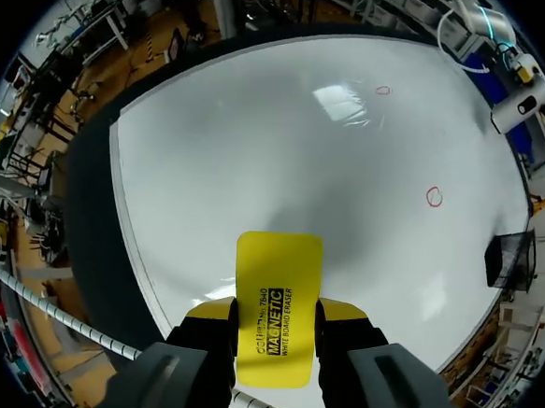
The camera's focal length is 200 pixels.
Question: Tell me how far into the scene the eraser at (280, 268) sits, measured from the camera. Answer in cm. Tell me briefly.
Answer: Somewhere near 9.8 centimetres.

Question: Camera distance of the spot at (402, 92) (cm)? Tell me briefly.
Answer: Approximately 21.9 centimetres.

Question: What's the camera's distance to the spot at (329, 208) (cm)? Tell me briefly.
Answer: 18.2 centimetres from the camera.

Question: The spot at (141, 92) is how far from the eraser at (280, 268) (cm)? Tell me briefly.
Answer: About 32.4 centimetres, straight-line.

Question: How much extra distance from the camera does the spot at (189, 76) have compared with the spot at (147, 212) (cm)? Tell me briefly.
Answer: Looks like 4.1 centimetres.

